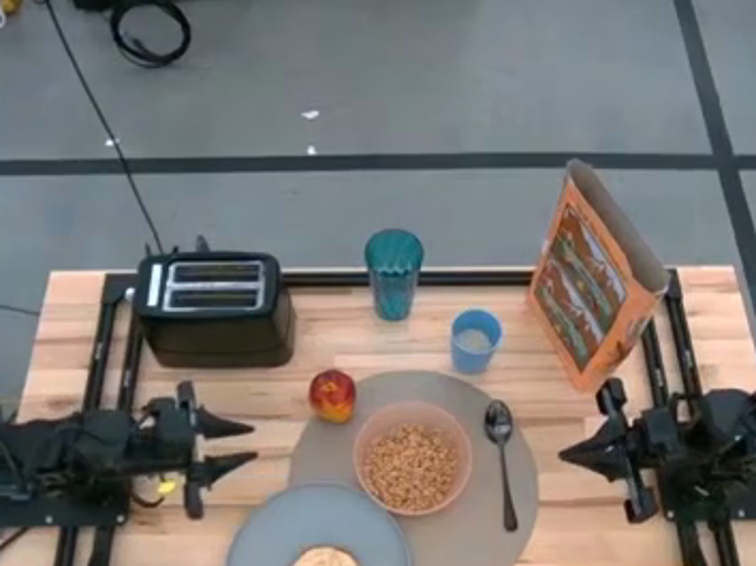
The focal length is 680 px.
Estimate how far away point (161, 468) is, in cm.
87.7
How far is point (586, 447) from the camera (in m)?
0.861
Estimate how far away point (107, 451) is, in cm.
79.0
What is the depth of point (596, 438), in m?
0.858
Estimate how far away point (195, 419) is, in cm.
91.6
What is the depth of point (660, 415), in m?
0.800
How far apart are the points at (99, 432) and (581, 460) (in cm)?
58.4
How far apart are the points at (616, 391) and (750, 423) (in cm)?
15.7
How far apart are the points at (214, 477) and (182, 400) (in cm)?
11.1
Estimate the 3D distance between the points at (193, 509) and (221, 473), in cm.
7.8
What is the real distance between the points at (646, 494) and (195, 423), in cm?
58.0
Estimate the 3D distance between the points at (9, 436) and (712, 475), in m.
0.911
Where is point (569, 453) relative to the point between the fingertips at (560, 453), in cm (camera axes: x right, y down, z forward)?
0.9, -0.1, -0.6
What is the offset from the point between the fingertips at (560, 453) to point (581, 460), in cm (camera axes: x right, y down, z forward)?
2.4, 0.7, -0.9
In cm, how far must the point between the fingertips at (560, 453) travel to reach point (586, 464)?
3.6
